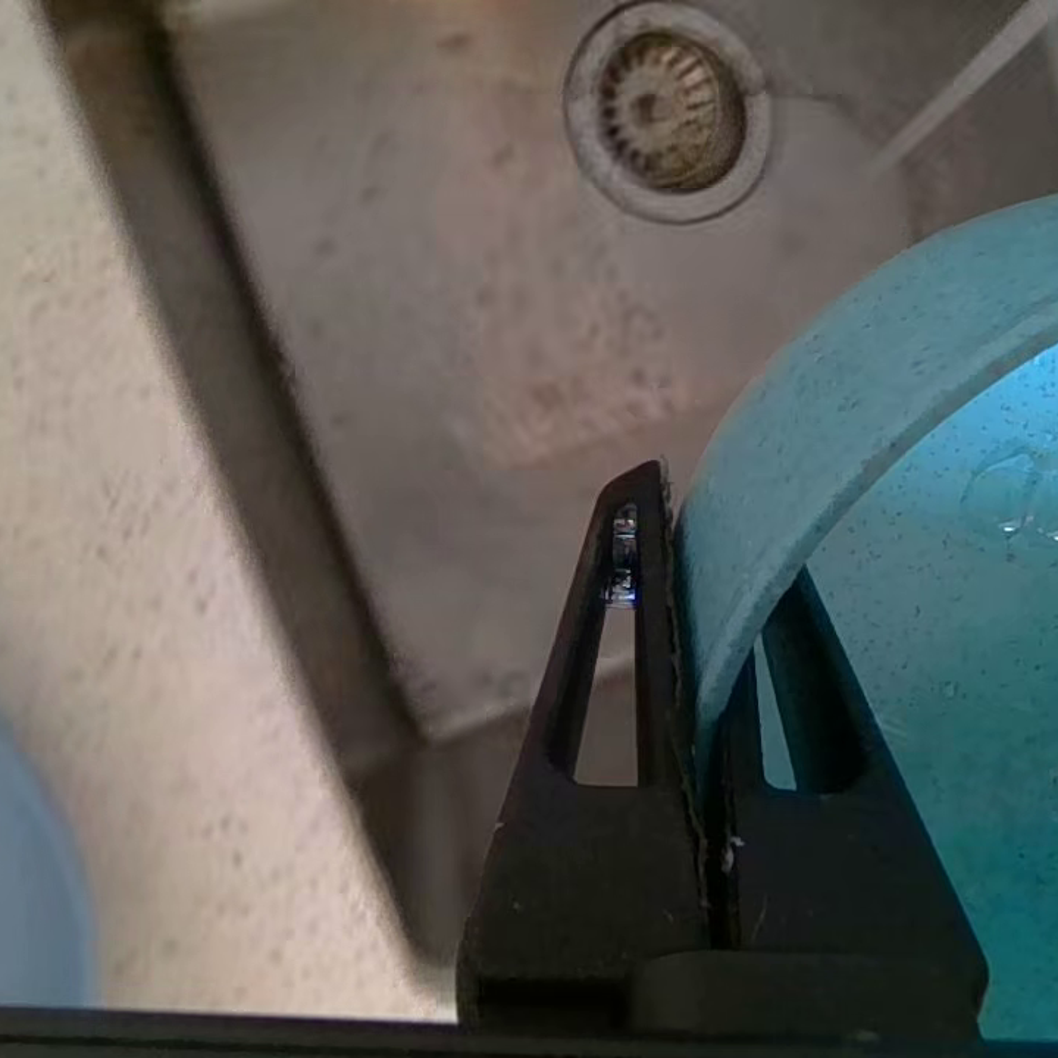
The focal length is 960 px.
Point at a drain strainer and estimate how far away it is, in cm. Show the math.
Location: (666, 85)
Opposite edges: (566, 113), (769, 113)
Apparent span = 769 - 566 = 203 px
Actual span: about 11.2 cm
Depth = focal length * actual span / apparent span = 960 * 11.2 / 203 = 53.0 cm
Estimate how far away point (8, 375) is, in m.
0.254
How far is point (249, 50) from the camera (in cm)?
45.7
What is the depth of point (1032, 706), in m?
0.174
